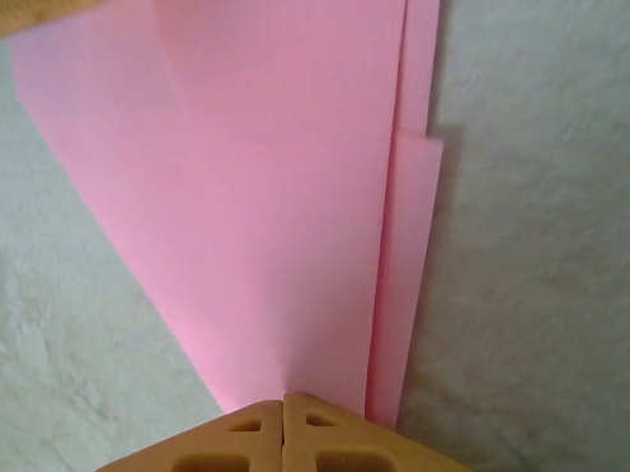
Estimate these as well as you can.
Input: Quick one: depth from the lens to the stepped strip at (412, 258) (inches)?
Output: 2.9 in
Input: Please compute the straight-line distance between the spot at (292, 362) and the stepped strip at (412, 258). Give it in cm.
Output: 3.3 cm
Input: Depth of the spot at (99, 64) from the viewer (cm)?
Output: 9.8 cm
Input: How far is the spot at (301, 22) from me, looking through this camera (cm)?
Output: 7.3 cm
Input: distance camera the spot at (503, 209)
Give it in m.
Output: 0.065 m
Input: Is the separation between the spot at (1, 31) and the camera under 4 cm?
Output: no
